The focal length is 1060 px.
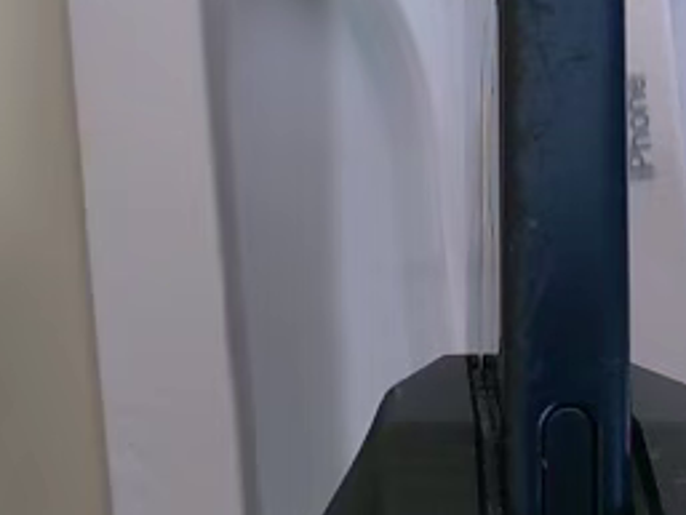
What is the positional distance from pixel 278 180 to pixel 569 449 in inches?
4.66

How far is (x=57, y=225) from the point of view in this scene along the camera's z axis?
14.3 centimetres

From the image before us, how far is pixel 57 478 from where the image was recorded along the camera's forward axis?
139mm

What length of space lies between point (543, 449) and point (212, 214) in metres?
0.077

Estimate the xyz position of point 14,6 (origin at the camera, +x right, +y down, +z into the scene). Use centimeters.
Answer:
(-4.2, -3.3, 14.2)

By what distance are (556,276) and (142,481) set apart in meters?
0.086

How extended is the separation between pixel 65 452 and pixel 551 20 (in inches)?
3.70

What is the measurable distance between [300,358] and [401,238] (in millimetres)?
40

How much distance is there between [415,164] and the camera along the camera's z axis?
215 mm

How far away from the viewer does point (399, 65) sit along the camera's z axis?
0.214 meters

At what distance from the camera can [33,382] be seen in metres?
0.137

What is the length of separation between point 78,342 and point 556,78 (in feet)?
0.297

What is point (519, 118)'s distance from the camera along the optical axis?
73 mm

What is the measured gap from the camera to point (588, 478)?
6.7cm

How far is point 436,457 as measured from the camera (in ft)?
0.248

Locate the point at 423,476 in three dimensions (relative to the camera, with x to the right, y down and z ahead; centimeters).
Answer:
(0.6, 1.5, 7.3)

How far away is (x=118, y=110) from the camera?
14.3 centimetres

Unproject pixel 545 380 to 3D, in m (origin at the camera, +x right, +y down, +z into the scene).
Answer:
(0.014, 0.008, 0.069)
